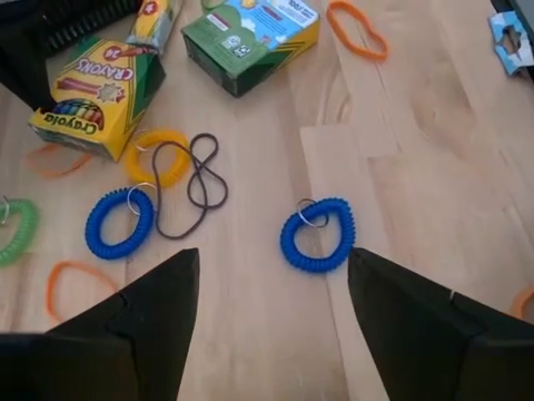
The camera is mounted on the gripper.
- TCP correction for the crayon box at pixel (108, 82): Left 5 inches, up 2 inches.
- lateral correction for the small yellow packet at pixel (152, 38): Left.
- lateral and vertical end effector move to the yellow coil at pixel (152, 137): Left 3 inches, up 0 inches.
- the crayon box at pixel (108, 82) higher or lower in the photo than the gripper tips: Higher.
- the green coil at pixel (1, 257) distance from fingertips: 9 inches.
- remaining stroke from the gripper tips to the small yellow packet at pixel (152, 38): 10 inches.
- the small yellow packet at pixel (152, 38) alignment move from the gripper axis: Left 3 inches, up 3 inches.
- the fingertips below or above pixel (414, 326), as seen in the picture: Above.
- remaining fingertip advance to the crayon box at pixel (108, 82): 8 inches.
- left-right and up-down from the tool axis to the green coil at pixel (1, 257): Left 7 inches, down 3 inches.
